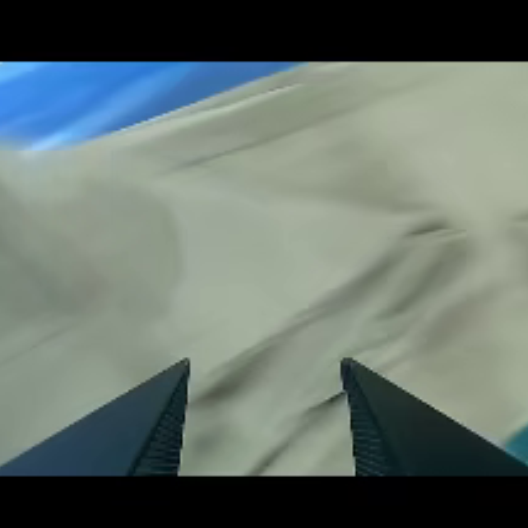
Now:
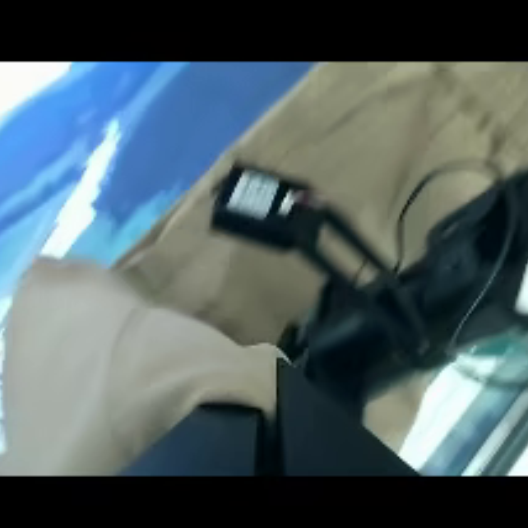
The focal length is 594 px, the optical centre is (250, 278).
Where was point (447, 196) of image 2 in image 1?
[502, 316]
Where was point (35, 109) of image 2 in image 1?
out of view
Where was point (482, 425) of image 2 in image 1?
out of view
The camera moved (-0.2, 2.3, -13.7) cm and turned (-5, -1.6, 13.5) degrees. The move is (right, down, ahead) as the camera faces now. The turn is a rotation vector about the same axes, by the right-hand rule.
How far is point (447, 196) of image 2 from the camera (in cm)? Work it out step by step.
Same point in image 1: (502, 316)
Lens distortion: small
Without the rotation = (502, 316) rotated by (5, 1.6, -13.5) degrees = (518, 202)
Parallax in x = 518 - 447 = 71 px
Pixels from centre = 518 - 250 = 268 px
Depth = (focal length * move right - pixels from centre * move ahead) / parallax = (594 * (-0.2) - 268 * (-13.7)) / 71 = (-118.8 - (-3671.6)) / 71 = 3552.8 / 71 = 50.0 cm
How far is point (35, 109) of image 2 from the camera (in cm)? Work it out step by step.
Same point in image 1: out of view, so can't triangulate
Depth by eye ~ 47.2 cm
